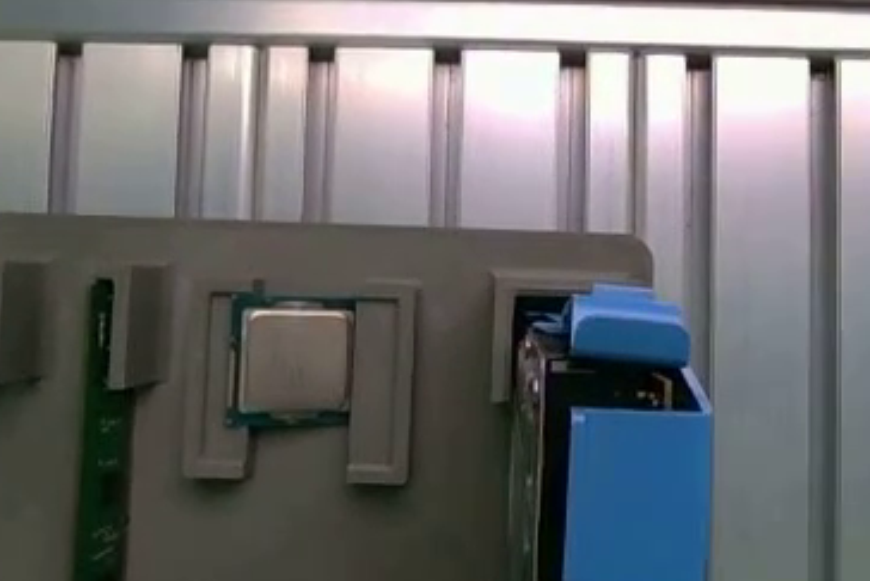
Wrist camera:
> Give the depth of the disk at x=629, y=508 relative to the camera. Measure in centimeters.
13.5
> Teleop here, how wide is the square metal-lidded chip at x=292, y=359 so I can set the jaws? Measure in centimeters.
3.1
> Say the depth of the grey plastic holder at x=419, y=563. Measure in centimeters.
28.1
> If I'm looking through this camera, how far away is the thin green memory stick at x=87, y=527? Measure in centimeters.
25.7
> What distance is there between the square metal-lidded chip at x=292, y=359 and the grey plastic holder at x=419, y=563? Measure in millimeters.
71
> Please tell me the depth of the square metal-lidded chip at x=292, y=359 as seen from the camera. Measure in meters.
0.274
